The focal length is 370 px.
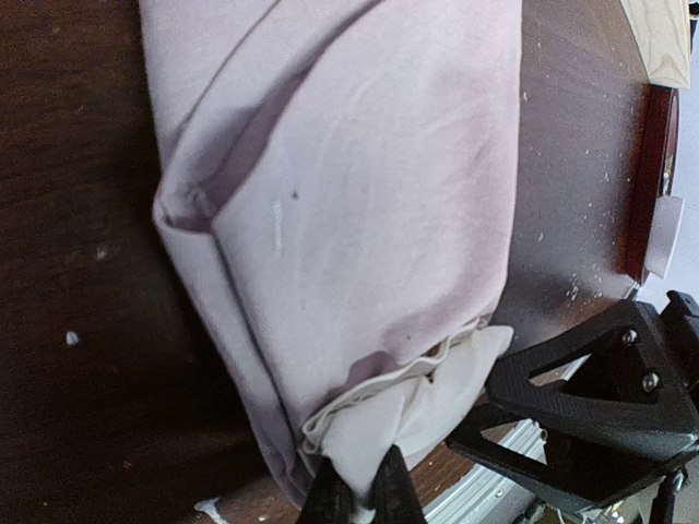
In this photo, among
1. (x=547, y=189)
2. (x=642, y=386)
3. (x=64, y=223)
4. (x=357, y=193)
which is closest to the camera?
(x=64, y=223)

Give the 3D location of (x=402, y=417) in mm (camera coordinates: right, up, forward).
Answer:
(11, -38, 91)

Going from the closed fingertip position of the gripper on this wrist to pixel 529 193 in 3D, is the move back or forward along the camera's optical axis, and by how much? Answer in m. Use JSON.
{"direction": "forward", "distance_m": 0.046}

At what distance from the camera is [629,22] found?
0.201 meters

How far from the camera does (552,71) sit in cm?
12.7

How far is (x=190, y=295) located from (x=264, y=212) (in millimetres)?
20

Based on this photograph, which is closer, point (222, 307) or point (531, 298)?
point (222, 307)

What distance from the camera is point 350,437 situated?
0.081 m

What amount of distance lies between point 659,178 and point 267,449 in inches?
16.74

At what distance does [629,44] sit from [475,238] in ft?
0.934

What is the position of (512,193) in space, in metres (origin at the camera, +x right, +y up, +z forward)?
(0.050, 0.026, 0.110)

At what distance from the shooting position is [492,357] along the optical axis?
0.114 meters

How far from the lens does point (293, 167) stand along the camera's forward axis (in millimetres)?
64

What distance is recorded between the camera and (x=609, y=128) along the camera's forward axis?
20.4 cm

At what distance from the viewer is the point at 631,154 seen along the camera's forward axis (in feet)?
0.897

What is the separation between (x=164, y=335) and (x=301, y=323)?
0.028 m

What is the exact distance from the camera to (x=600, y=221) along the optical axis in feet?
0.772

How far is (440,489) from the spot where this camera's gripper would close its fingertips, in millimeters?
130

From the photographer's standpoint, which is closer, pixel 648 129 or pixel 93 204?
pixel 93 204

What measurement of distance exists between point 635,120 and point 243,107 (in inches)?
14.34

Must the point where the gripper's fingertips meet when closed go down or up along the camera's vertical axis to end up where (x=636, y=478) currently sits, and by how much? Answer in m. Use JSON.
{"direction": "down", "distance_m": 0.029}

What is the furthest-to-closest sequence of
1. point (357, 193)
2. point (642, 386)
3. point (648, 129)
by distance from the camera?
point (648, 129) > point (642, 386) > point (357, 193)

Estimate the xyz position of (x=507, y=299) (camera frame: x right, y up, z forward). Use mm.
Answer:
(66, -12, 154)

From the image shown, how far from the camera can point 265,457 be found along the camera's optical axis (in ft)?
0.267

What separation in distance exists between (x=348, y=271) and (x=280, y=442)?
45 mm

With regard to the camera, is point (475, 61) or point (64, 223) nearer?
point (64, 223)

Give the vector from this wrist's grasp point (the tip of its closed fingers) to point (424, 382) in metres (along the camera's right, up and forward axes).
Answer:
(0.017, 0.022, 0.005)
